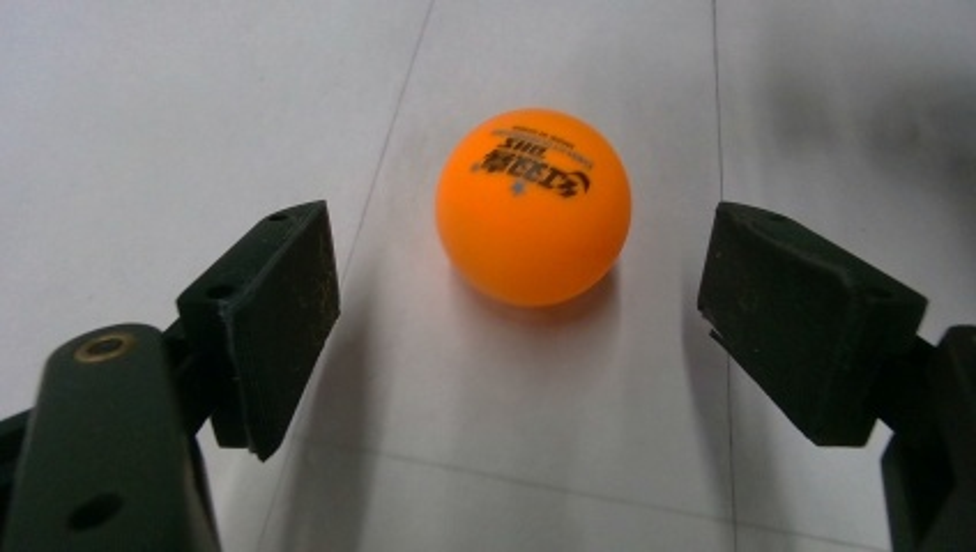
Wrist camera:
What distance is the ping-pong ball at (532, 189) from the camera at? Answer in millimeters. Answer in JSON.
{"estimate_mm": 86}

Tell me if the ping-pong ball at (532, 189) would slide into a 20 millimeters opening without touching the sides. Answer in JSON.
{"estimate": false}

